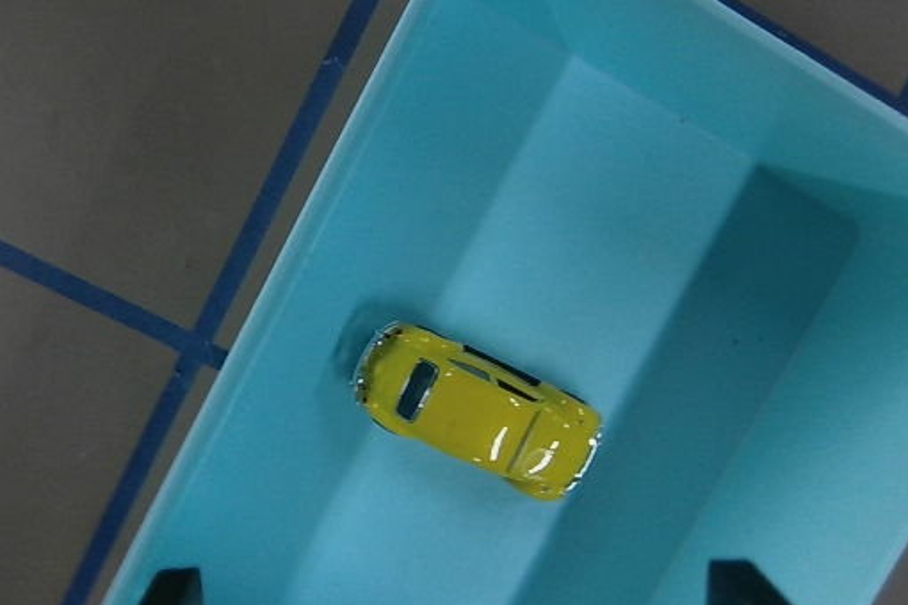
Width across the yellow beetle car located at x=426, y=387, please.
Approximately 4.5cm
